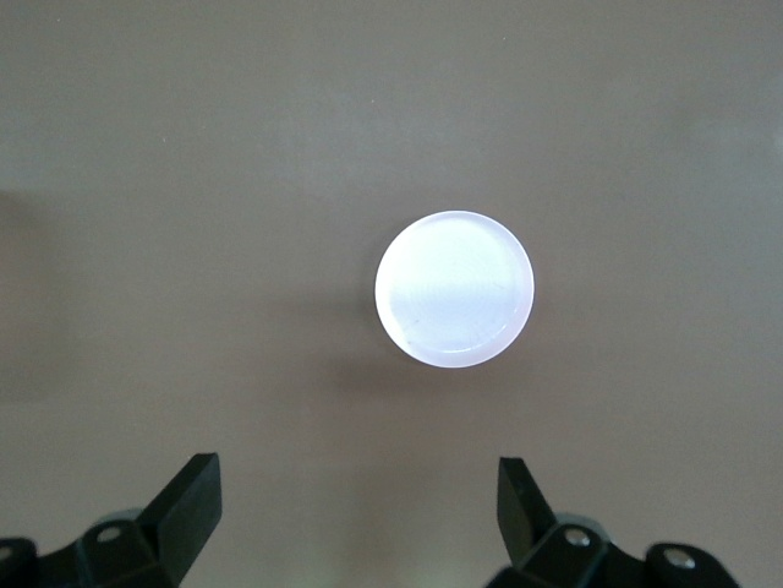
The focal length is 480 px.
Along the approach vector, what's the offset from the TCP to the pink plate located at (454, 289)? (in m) 0.403 meters
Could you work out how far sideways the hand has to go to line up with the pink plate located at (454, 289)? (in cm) 8.5 centimeters to the right
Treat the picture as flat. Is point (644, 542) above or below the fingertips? below
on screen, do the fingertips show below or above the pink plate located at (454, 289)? below
